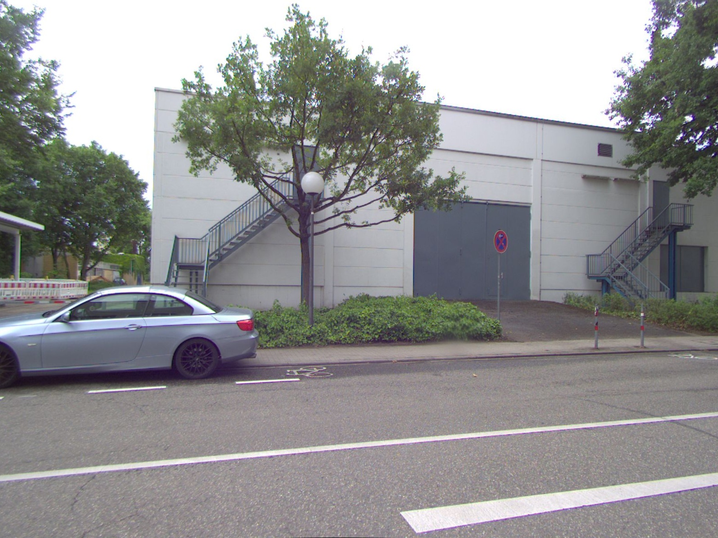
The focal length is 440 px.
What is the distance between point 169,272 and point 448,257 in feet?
36.9

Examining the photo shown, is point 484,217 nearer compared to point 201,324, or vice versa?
point 201,324

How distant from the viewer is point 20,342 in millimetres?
6032

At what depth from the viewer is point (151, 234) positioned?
15345mm

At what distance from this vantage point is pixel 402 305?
1187 centimetres

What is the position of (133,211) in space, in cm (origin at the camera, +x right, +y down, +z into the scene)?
(-2134, -523, 4101)

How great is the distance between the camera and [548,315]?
15.0 m

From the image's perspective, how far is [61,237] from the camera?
143 feet

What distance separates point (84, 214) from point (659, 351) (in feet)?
150

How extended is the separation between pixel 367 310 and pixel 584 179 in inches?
614

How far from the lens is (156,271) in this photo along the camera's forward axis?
15393 millimetres

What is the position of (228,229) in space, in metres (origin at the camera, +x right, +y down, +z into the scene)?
(-4.83, -1.39, 16.13)

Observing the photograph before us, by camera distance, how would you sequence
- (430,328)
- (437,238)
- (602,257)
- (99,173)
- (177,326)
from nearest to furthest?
(177,326) → (430,328) → (437,238) → (602,257) → (99,173)

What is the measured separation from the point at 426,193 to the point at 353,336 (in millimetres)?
5156

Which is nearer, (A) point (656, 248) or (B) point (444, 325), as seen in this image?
(B) point (444, 325)

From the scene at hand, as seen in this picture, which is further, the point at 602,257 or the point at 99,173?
the point at 99,173

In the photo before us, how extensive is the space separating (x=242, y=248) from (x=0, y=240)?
102 feet

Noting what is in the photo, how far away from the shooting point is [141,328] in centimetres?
658

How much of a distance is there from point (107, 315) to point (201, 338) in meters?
1.39

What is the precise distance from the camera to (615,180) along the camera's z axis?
2208 cm

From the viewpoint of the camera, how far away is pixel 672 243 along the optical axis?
76.2 ft

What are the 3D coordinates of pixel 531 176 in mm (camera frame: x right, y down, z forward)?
(7819, -4030, 20504)

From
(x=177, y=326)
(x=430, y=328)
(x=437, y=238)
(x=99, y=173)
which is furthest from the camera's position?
(x=99, y=173)
